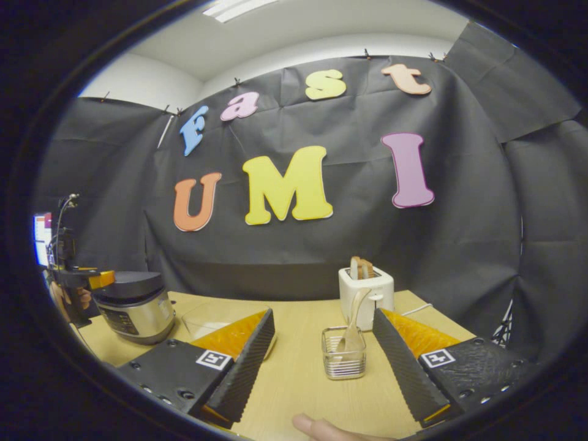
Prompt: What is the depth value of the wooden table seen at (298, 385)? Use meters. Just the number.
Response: 0.237

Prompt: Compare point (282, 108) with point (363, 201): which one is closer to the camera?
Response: point (363, 201)

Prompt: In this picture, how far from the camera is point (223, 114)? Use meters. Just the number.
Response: 0.974

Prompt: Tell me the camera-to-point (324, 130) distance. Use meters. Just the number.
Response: 0.745

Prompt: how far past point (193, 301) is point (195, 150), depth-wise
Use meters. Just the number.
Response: 0.228

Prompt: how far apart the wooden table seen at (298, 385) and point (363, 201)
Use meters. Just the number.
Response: 0.614

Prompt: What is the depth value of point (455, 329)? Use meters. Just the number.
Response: 0.291

